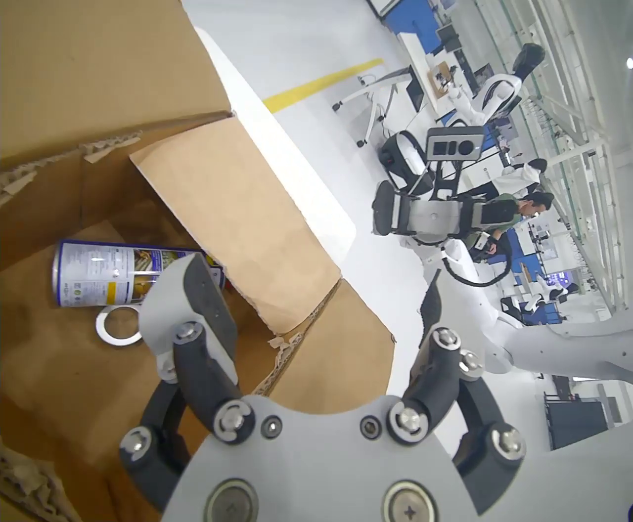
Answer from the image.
1. I'd like to know which is nearer the camera: the blue-labelled can at (114, 279) or the spot at pixel (111, 85).
the spot at pixel (111, 85)
2. How far off is the spot at pixel (111, 331) from whoever took this picture?
25.1 cm
3. If you measured from the camera, would the spot at pixel (195, 154) or the spot at pixel (171, 299) be closer?
the spot at pixel (171, 299)
